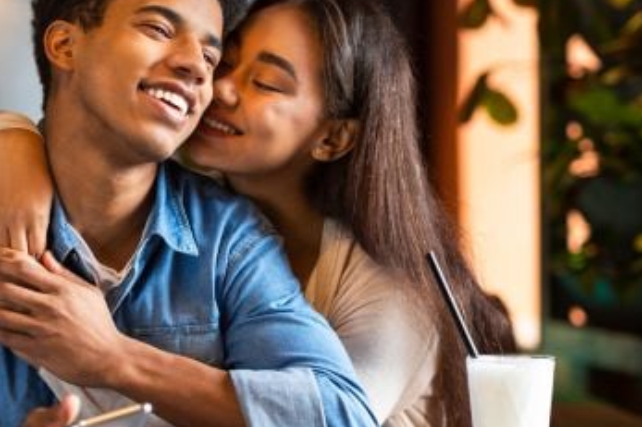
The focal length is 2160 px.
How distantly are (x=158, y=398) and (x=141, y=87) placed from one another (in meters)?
0.35

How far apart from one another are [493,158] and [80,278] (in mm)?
2835

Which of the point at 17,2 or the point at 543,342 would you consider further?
the point at 17,2

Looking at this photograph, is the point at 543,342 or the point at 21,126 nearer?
the point at 21,126

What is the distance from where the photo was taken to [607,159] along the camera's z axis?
3122mm

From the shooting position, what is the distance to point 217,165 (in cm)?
240

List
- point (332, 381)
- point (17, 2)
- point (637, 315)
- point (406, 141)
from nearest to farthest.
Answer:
point (332, 381), point (406, 141), point (637, 315), point (17, 2)

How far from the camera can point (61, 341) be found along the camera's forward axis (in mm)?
2004

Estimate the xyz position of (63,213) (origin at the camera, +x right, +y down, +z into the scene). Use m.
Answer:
(-0.27, 0.00, 2.22)

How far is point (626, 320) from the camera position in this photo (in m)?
3.23

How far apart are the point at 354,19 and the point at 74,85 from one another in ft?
1.22

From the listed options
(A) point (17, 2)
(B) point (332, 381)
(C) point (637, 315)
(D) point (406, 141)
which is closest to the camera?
(B) point (332, 381)

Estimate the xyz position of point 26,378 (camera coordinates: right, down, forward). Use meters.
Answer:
(-0.29, 0.16, 2.15)

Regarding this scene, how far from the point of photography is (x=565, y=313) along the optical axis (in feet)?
11.5

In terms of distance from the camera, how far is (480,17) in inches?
128

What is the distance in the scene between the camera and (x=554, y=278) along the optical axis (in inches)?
138

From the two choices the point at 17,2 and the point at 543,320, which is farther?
the point at 17,2

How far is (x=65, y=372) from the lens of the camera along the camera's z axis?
2021 millimetres

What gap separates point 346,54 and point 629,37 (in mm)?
726

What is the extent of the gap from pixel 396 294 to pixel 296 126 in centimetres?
22

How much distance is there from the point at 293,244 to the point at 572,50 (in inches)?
55.6

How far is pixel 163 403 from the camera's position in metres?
2.01

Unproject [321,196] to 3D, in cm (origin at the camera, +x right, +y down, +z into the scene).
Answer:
(0, -2, 250)
